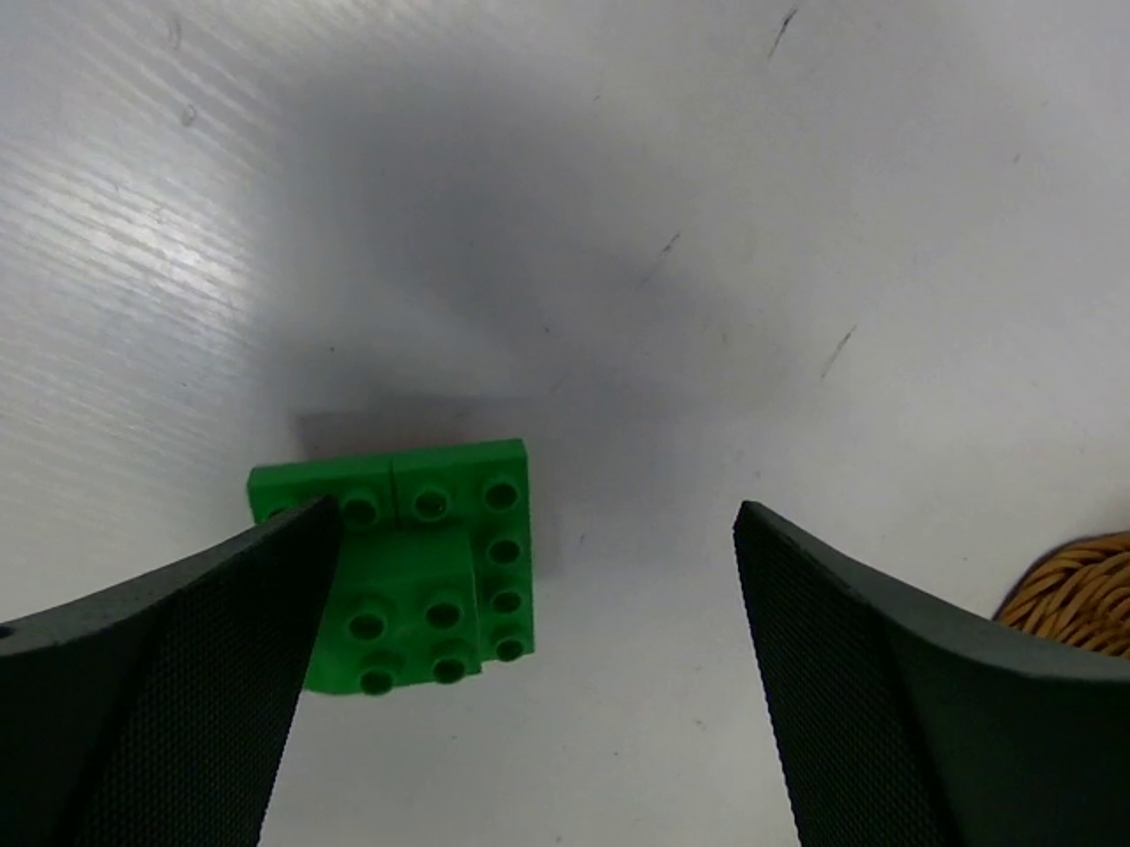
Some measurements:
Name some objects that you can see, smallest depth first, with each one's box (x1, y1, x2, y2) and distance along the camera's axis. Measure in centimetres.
- green toy brick: [247, 441, 535, 695]; 15.1 cm
- brown wicker basket: [996, 533, 1130, 658]; 25.0 cm

